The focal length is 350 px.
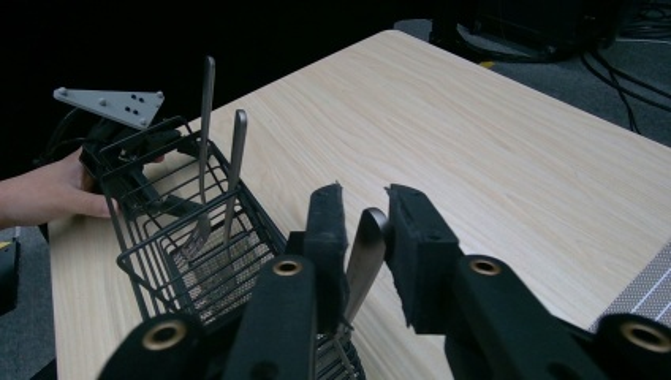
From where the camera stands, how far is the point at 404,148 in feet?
1.358

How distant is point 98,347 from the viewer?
0.995 ft

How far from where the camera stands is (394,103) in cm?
47.5

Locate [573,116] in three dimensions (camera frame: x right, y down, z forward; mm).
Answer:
(286, -88, 410)

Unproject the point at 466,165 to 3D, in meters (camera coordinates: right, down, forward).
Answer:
(0.146, -0.027, 0.382)

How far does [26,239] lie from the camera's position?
1326 millimetres

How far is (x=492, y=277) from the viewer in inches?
2.62

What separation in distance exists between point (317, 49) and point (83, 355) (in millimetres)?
1217

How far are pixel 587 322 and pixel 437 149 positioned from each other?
0.719ft

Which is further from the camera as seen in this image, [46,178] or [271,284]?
[46,178]

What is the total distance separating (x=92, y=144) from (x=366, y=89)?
34.8 centimetres

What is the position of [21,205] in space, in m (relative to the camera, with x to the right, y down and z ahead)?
(-0.311, 0.015, 0.339)

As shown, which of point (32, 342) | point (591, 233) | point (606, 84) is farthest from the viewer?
point (606, 84)

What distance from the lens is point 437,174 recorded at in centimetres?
37.9

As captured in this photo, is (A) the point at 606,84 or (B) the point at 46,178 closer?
(B) the point at 46,178

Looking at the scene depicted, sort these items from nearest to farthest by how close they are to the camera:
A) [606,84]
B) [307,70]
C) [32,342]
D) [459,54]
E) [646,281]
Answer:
[646,281]
[307,70]
[32,342]
[606,84]
[459,54]

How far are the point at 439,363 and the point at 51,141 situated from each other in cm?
42.5

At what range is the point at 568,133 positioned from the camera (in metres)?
0.391

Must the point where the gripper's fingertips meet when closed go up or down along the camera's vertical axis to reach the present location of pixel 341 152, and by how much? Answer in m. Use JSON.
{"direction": "up", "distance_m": 0.052}

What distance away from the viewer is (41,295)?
3.760ft

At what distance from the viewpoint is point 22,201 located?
13.33 inches

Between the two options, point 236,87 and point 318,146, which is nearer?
point 318,146

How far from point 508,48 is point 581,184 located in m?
1.555

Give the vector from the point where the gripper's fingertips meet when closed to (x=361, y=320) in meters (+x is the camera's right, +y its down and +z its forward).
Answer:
(0.013, 0.103, 0.174)

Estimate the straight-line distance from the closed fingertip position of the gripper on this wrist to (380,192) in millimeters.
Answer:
264

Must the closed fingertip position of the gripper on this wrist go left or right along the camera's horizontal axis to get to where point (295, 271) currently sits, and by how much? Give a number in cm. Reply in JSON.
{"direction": "left", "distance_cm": 1.7}

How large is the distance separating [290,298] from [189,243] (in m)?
0.288
